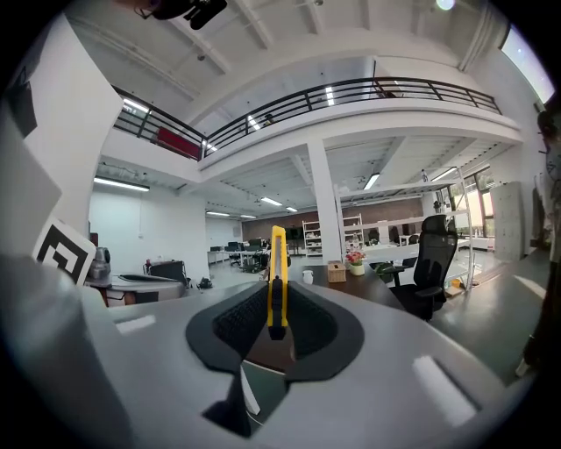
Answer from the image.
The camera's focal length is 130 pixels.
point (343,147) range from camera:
203 centimeters
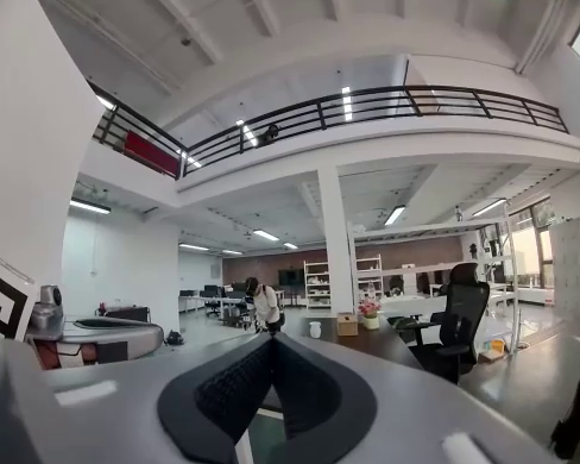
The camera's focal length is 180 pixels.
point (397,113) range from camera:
212 centimeters
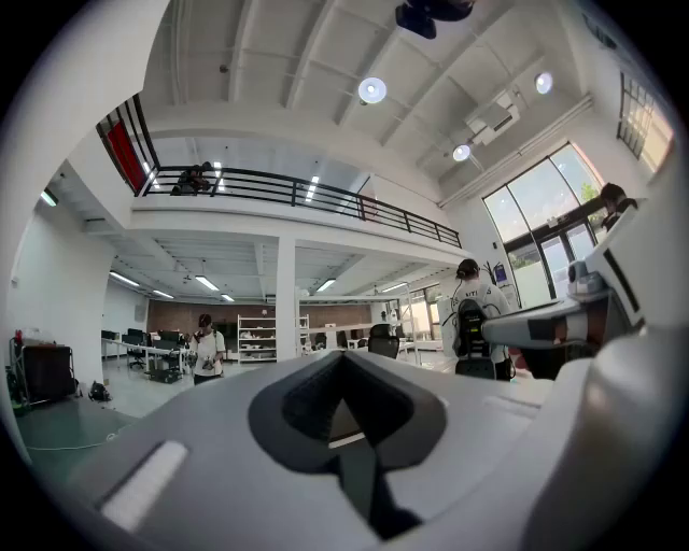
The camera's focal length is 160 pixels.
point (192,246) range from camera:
223 centimeters
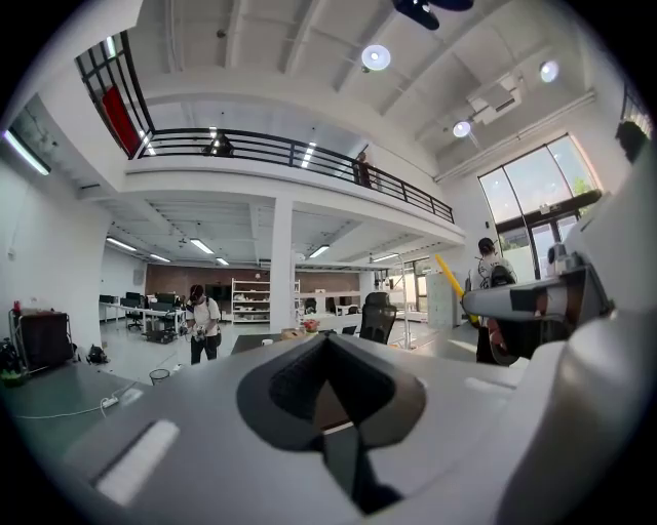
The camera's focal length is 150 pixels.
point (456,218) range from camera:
407 centimeters
